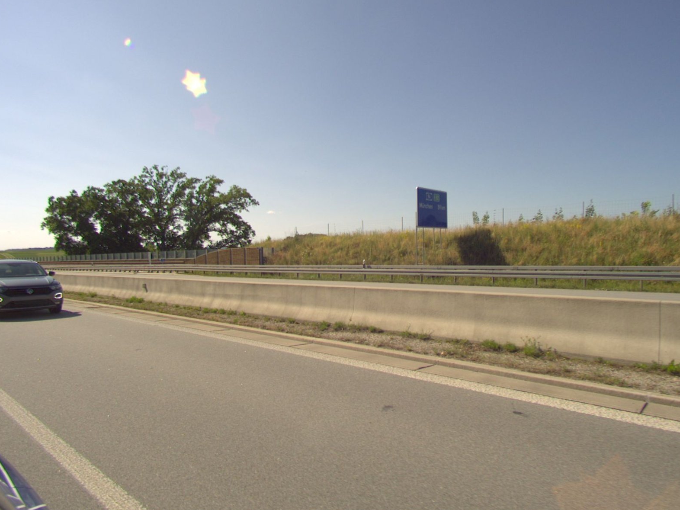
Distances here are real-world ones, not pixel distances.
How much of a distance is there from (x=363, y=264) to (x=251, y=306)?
15.5 metres

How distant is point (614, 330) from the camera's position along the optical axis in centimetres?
560

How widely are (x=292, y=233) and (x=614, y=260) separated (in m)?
26.6

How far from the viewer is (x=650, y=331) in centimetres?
533

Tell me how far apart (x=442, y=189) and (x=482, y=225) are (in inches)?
134

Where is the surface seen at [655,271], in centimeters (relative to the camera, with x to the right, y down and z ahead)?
(1198, 60, 1623)

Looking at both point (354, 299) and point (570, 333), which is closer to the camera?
point (570, 333)

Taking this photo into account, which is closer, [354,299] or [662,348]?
[662,348]

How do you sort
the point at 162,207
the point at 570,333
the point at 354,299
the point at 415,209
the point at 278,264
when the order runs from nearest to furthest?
the point at 570,333 < the point at 354,299 < the point at 415,209 < the point at 278,264 < the point at 162,207

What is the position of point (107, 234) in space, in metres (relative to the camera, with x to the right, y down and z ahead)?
(-38.62, -3.34, 72.20)

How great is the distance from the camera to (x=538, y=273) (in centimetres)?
1911

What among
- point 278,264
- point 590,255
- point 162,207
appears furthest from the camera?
point 162,207

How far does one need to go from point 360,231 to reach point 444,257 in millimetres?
9769

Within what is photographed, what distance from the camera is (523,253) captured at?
23971 mm

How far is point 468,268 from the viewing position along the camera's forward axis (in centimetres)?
2155

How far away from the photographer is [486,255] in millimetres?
25368

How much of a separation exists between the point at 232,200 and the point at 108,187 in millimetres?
24390

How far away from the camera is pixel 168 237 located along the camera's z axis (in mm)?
72058

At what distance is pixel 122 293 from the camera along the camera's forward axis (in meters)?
15.7

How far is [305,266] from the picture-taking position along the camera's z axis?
29.4 m

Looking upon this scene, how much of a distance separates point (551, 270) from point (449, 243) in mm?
7434

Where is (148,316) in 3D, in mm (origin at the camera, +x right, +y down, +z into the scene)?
(-5153, 1607, 11688)

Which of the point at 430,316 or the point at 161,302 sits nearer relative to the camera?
the point at 430,316
